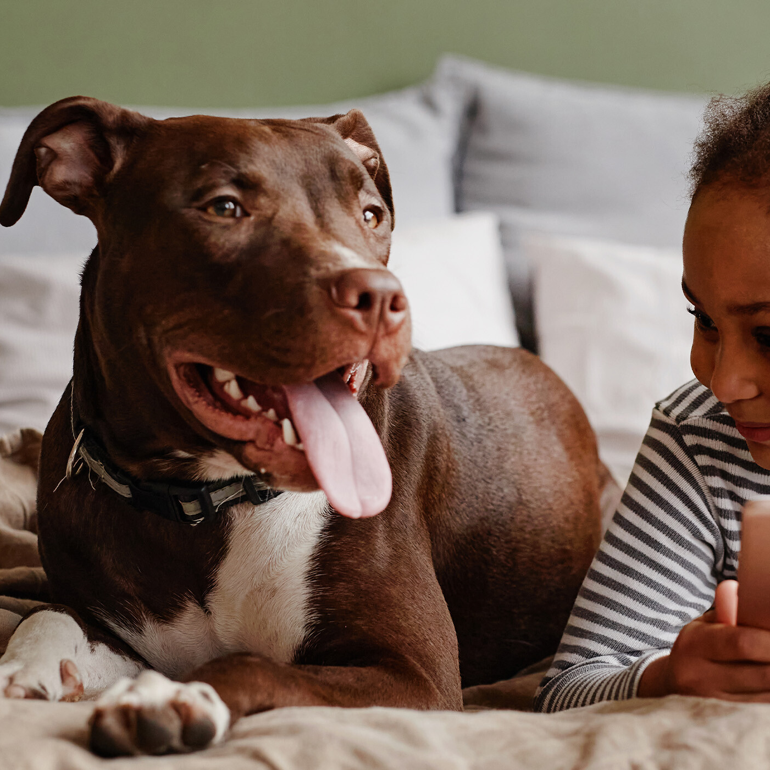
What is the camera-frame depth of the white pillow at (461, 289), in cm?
276.6
